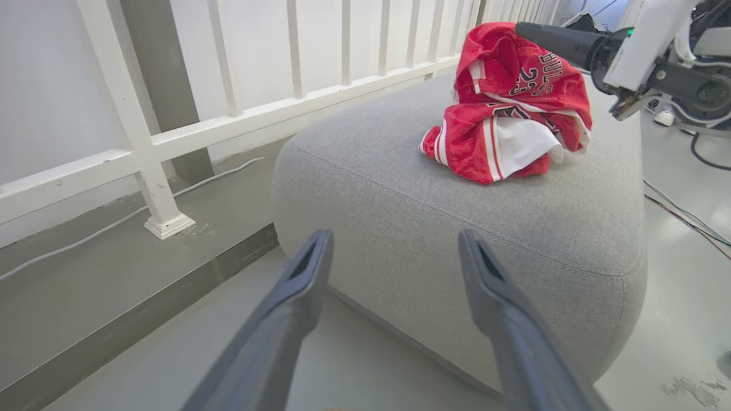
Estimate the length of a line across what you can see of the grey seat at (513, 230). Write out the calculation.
True size ≈ 53.3 cm
Edge pixels: (280, 242), (644, 224)
Size in pixels = √((644 − 280)² + (242 − 224)²) = 364 px
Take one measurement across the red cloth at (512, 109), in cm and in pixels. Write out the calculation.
True size ≈ 18.5 cm
Edge pixels: (454, 85), (587, 142)
Size in pixels = √((587 − 454)² + (142 − 85)²) = 145 px
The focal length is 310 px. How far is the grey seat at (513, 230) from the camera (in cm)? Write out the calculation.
Depth = focal length × true size ÷ size in pixels = 310 × 53.3 ÷ 364 = 45.4 cm
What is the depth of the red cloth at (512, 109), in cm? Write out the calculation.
Depth = focal length × true size ÷ size in pixels = 310 × 18.5 ÷ 145 = 39.6 cm
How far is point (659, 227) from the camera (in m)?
0.957
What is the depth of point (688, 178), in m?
1.261
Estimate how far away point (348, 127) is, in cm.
48.1
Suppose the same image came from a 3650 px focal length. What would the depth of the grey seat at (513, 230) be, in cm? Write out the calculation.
Depth = focal length × true size ÷ size in pixels = 3650 × 53.3 ÷ 364 = 534.5 cm
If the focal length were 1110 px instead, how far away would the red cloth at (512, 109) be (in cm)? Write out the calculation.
Depth = focal length × true size ÷ size in pixels = 1110 × 18.5 ÷ 145 = 141.6 cm
